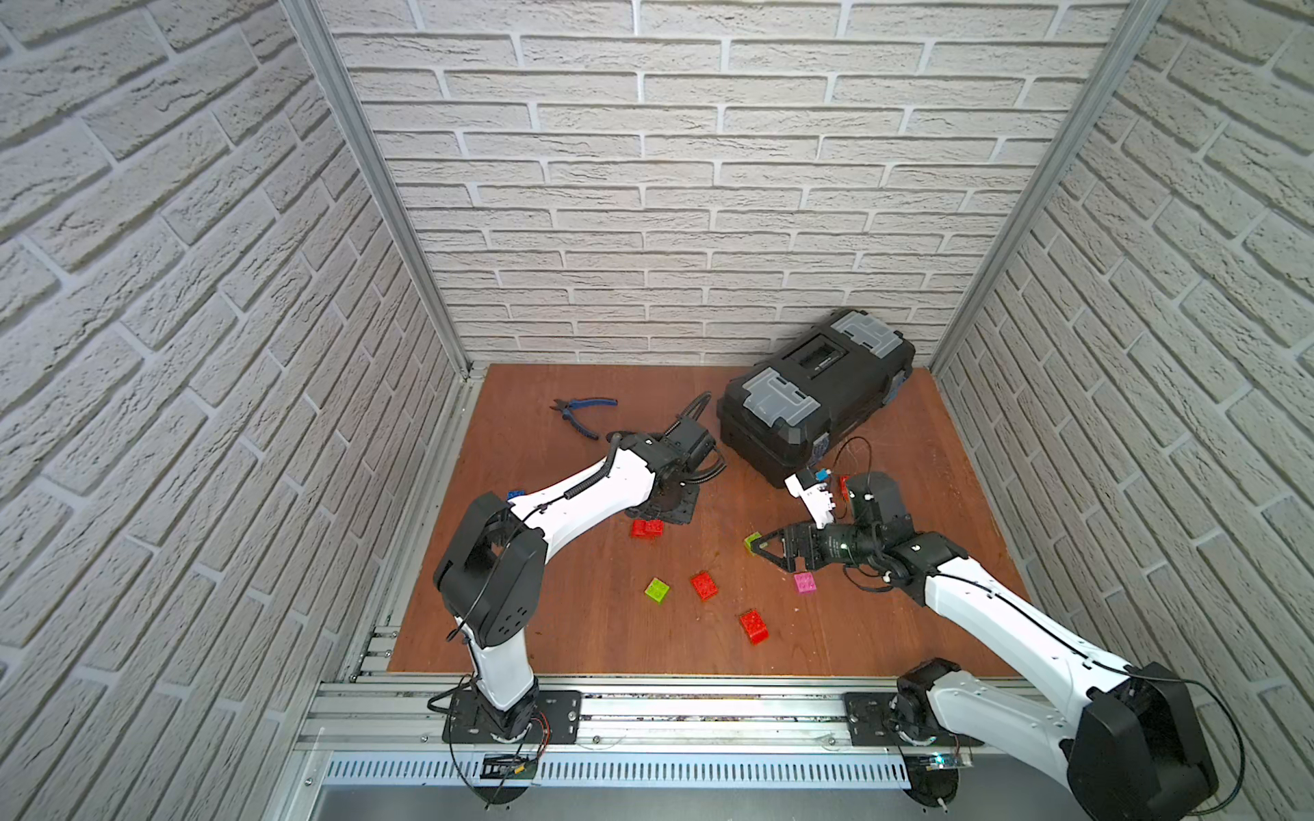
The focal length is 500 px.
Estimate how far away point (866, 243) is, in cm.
102.1
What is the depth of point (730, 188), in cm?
93.0
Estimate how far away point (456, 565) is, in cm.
49.1
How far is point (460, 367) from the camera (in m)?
1.240
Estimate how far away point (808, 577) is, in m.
0.878
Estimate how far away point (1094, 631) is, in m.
0.800
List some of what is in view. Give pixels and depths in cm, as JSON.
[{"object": "red lego brick", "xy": [703, 584], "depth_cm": 87.8}, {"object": "pink lego brick", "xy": [804, 581], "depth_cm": 88.1}, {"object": "black plastic toolbox", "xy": [775, 419], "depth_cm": 90.5}, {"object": "aluminium base rail", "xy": [638, 736], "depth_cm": 74.8}, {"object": "red lego brick", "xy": [755, 627], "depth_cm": 83.2}, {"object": "green lego brick", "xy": [656, 590], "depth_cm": 86.8}]
